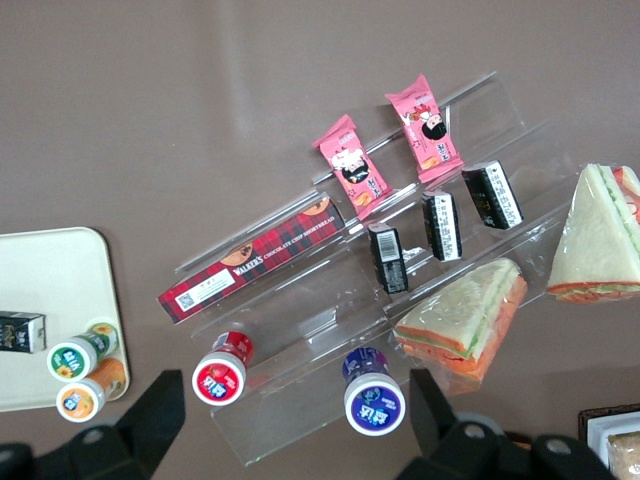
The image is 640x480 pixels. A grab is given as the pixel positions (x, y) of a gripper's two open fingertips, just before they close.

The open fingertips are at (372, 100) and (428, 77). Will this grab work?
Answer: No

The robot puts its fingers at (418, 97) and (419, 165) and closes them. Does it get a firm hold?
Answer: No

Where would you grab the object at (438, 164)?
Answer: [[387, 143], [450, 120]]

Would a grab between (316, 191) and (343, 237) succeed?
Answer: No

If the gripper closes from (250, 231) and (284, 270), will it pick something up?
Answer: Yes

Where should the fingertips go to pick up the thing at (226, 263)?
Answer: [[240, 234], [268, 279]]

